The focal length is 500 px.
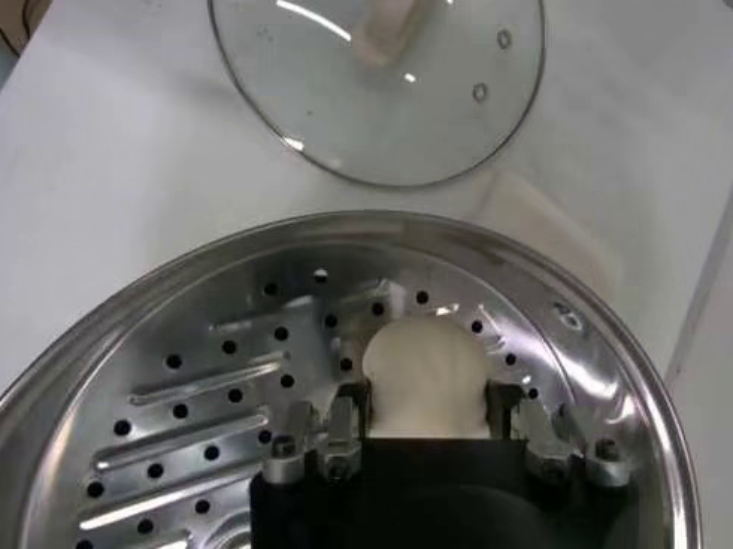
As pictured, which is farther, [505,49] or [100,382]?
[505,49]

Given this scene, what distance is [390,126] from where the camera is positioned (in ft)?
1.326

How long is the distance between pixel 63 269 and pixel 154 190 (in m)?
0.082

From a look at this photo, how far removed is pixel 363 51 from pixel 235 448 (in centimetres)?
30.3

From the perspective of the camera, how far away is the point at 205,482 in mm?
231

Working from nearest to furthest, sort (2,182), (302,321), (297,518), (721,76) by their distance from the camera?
1. (297,518)
2. (302,321)
3. (2,182)
4. (721,76)

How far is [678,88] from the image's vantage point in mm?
472

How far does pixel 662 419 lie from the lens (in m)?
0.232

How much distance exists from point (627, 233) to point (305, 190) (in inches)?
12.03

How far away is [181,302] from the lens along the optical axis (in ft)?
0.824

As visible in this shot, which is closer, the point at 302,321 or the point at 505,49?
the point at 302,321

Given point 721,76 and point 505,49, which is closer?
point 505,49

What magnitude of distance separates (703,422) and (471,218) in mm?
279

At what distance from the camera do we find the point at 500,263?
252 mm

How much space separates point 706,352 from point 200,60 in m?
0.511

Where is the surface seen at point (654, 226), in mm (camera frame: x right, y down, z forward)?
(282, -48, 462)

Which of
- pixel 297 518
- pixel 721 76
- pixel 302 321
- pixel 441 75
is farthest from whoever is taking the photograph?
pixel 721 76

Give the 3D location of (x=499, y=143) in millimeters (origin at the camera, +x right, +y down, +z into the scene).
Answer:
(116, -113, 422)

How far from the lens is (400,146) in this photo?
40.6 cm

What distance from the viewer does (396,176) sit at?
40.4 centimetres

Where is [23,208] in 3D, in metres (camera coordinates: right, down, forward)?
(-0.234, -0.045, 0.356)

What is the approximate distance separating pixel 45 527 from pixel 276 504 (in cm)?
14.3

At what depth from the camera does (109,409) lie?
227mm
